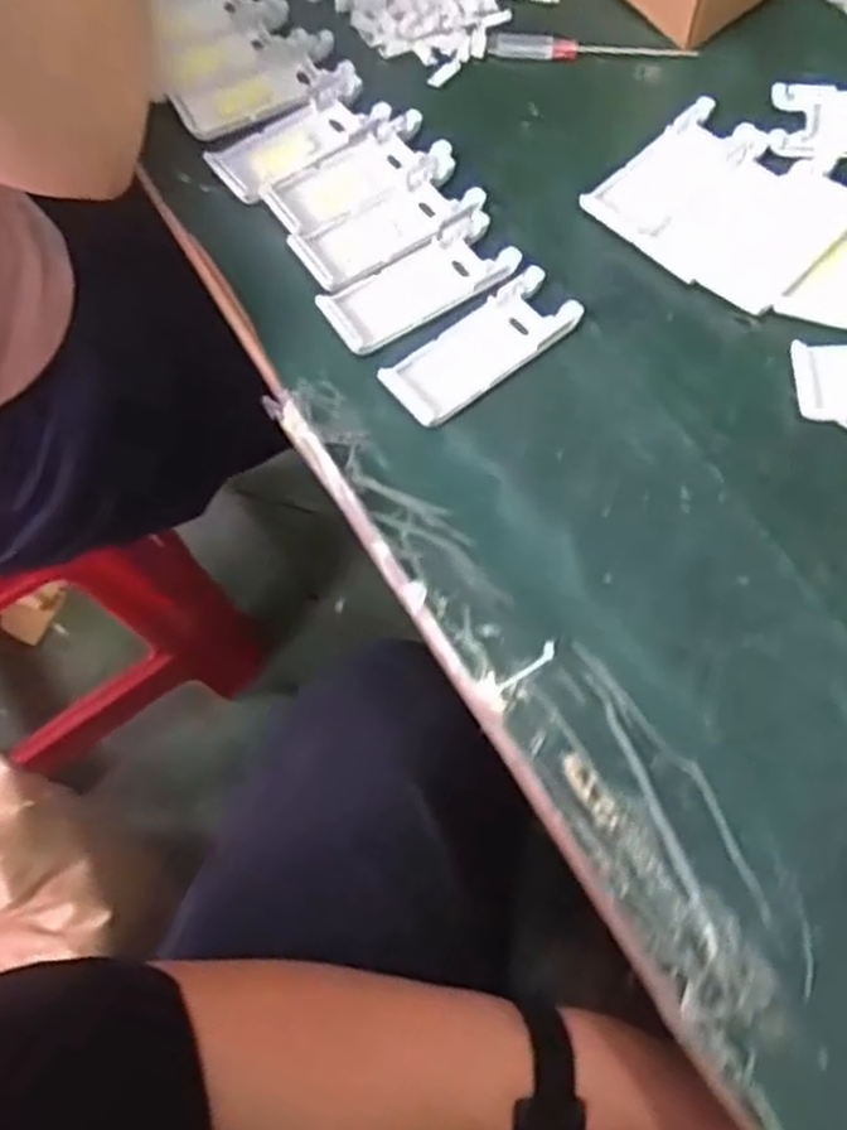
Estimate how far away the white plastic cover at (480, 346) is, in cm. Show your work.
Endpoints: (410, 414), (575, 301)
Real size: about 10.3 cm
Size in pixels = sqrt((575 - 410)^2 + (414 - 301)^2) = 200 px
Focal length: about 900 px
Depth = focal length * real size / size in pixels = 900 * 10.3 / 200 = 46.4 cm
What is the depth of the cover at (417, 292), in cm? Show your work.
Endpoints: (341, 339), (516, 248)
Real size: about 10.5 cm
Size in pixels = sqrt((516 - 341)^2 + (339 - 248)^2) = 197 px
Depth = focal length * real size / size in pixels = 900 * 10.5 / 197 = 48.0 cm
